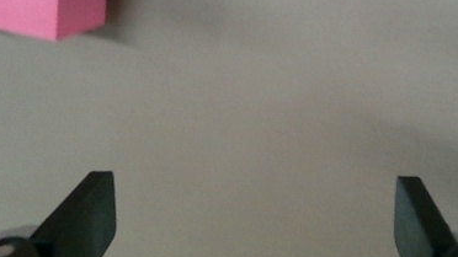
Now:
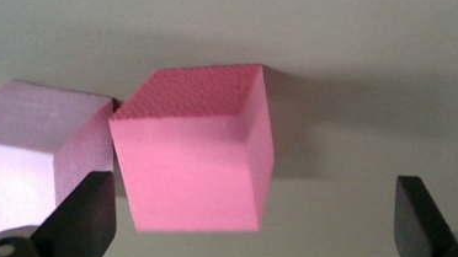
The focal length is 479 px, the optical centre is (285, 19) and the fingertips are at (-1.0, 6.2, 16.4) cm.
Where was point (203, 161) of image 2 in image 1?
out of view
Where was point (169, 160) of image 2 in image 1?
out of view
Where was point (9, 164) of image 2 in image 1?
out of view
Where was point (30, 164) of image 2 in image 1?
out of view
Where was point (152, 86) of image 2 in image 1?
out of view
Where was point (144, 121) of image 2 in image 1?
out of view
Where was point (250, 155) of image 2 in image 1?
out of view
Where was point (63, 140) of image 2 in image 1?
out of view
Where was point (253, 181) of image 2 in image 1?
[60, 4]
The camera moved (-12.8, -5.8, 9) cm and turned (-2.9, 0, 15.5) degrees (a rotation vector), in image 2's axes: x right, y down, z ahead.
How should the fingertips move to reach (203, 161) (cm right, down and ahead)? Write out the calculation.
In image 1: out of view, so can't triangulate
Estimated depth ≈ 20.9 cm
Right of the camera = (x - centre x) * depth / focal length = (203 - 285) * 20.9 / 479 = -3.6 cm
Down from the camera = (y - centre y) * depth / focal length = (161 - 19) * 20.9 / 479 = 6.2 cm
Offset = (right, down, depth) - fingertips = (-3.6, 6.2, 20.9) - (-1.0, 6.2, 16.4) = (-2.6, 0.0, 4.5) cm
If I closed now, would that point be between the fingertips? no
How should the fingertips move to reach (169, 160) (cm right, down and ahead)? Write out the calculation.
In image 1: out of view, so can't triangulate
Estimated depth ≈ 21.1 cm
Right of the camera = (x - centre x) * depth / focal length = (169 - 285) * 21.1 / 479 = -5.1 cm
Down from the camera = (y - centre y) * depth / focal length = (160 - 19) * 21.1 / 479 = 6.2 cm
Offset = (right, down, depth) - fingertips = (-5.1, 6.2, 21.1) - (-1.0, 6.2, 16.4) = (-4.1, 0.0, 4.7) cm
If I closed now, would that point be between the fingertips? no
